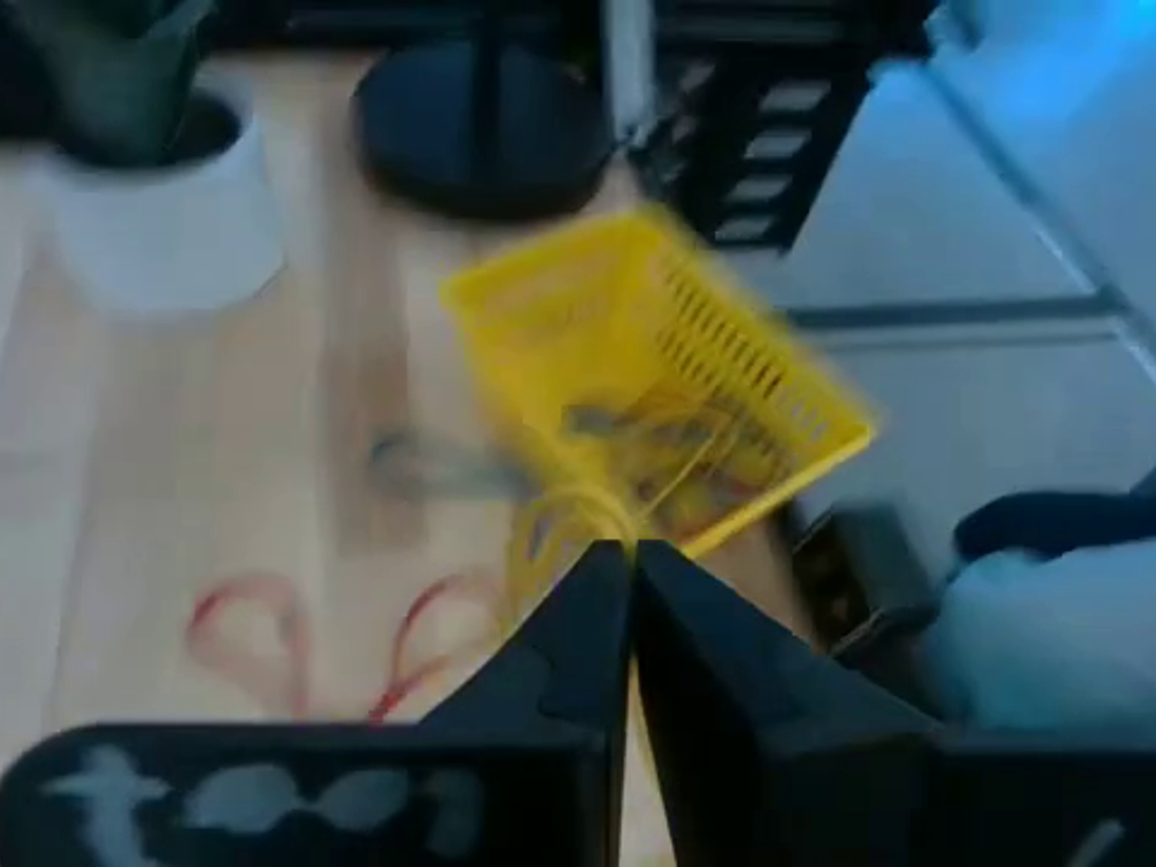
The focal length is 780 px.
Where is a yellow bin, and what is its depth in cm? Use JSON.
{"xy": [665, 400], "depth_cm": 36.4}
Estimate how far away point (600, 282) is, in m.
0.37
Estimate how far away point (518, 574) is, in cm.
31.0
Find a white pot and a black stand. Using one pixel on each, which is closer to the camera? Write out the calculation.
White pot: at (167, 229), depth ≈ 32.3 cm
Black stand: at (482, 131), depth ≈ 44.2 cm
Compare the depths: 32.3 < 44.2
Answer: white pot
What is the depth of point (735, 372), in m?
0.35
